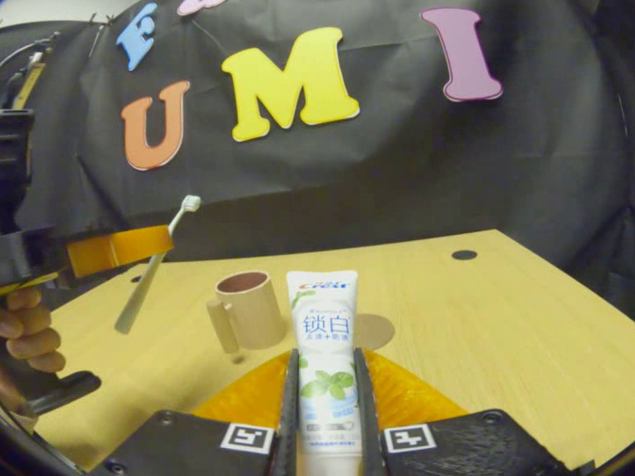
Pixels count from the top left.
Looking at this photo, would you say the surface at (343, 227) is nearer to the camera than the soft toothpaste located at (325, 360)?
no
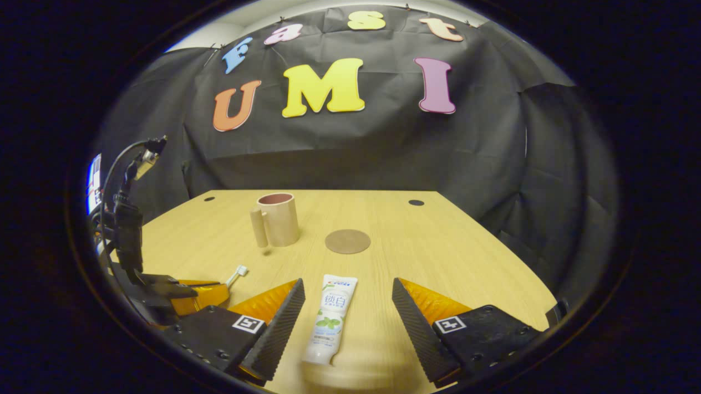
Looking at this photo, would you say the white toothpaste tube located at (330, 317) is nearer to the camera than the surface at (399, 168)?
yes
